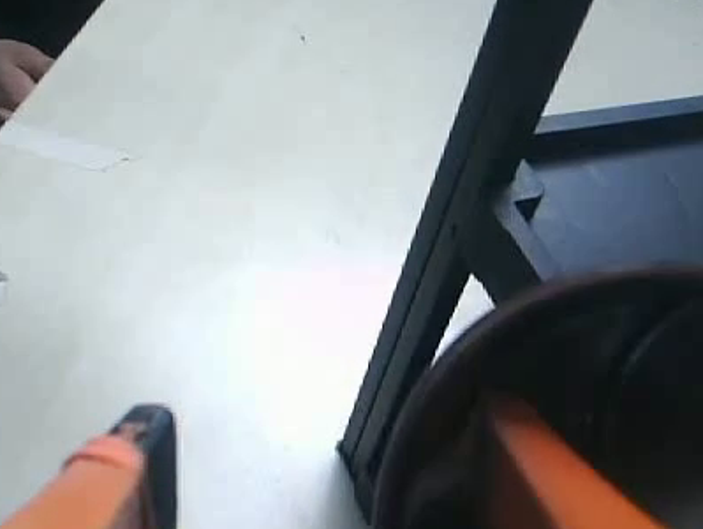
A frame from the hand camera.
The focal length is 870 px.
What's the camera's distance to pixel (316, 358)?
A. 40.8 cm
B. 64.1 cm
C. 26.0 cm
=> A
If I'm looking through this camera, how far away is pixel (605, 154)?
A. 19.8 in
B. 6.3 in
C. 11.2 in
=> C
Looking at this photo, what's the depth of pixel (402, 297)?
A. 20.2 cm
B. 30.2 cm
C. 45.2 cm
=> B
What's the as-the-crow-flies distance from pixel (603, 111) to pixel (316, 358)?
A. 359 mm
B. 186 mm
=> B
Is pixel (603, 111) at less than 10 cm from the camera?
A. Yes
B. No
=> B
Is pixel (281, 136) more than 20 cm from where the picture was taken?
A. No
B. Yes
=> B
